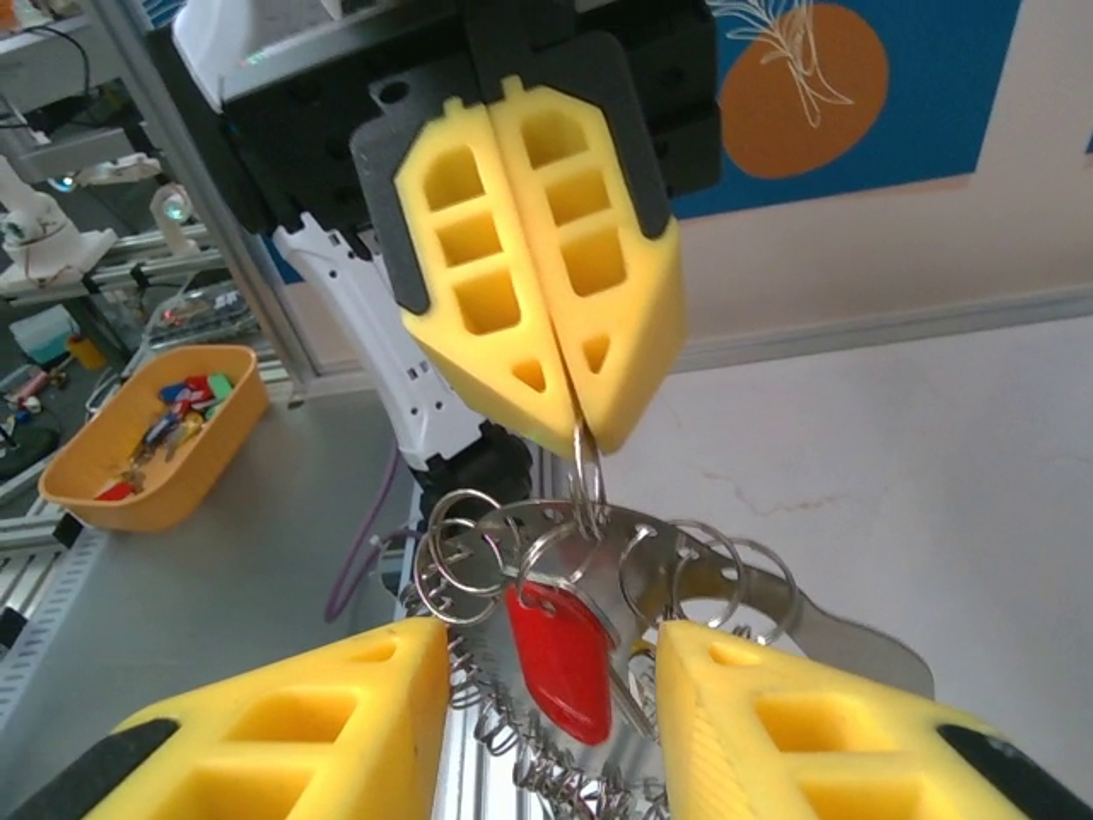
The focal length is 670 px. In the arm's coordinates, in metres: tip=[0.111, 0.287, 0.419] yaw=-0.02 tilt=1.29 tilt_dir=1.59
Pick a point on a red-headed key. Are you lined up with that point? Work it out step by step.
Red-headed key: pixel (559, 658)
Going straight down, the gripper lands: below the picture
Gap right in the picture ≈ -0.003 m
Gap up in the picture ≈ 0.014 m
Picture right, in the arm's axes = (cos(yaw), sin(yaw)) = (cos(-0.02), sin(-0.02)) = (1.000, -0.020)
Picture up, in the arm's axes = (-sin(yaw), cos(yaw)) = (0.020, 1.000)
Move = gap right · picture right + gap up · picture up = -0.003 · (1.000, -0.020) + 0.014 · (0.020, 1.000) = (-0.003, 0.014) m
New position = tip + move = (0.111, 0.287) + (-0.003, 0.014) = (0.108, 0.301) m
Length of the move = √((-0.003)² + 0.014²) = 0.014 m
Lined up (within 0.02 m)? 0.014 < 0.02, so yes
